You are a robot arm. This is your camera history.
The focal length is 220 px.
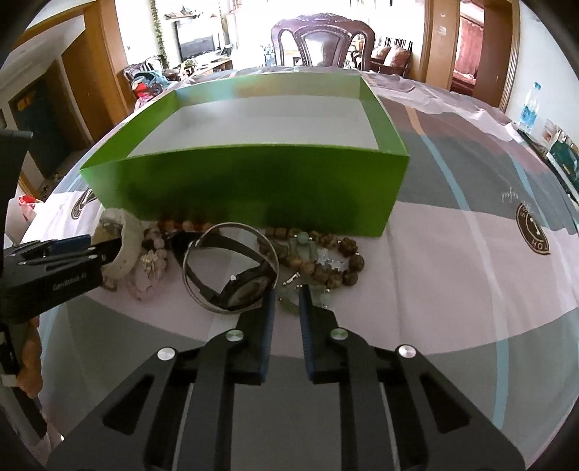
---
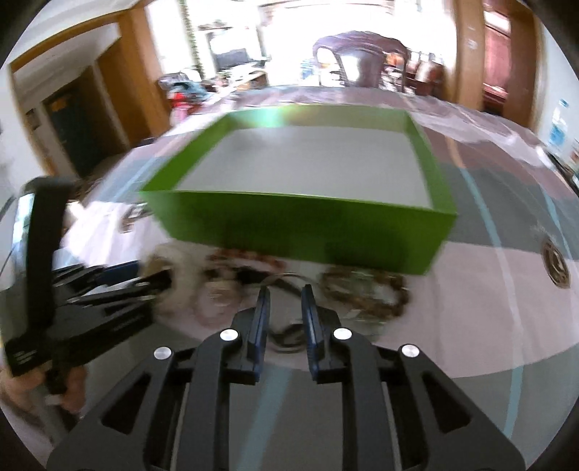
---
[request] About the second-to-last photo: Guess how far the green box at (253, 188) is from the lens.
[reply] It's about 5.4 inches away.
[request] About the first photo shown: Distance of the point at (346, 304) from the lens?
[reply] 5.2 inches from the camera.
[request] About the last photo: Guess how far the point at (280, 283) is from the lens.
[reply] The camera is 7.1 inches from the point at (280, 283).
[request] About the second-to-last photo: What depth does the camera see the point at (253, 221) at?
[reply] It's roughly 6.5 inches from the lens.
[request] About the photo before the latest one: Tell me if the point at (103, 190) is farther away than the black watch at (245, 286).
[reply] yes
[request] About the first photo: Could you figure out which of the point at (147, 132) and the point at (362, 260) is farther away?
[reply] The farther one is the point at (147, 132).
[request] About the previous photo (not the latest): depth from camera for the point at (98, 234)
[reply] 5.8 inches.
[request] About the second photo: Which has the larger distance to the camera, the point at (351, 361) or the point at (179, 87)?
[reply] The point at (179, 87) is further.
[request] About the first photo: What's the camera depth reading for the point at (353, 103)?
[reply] That's 9.7 inches.
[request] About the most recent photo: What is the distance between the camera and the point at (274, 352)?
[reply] Close to 5.8 inches.
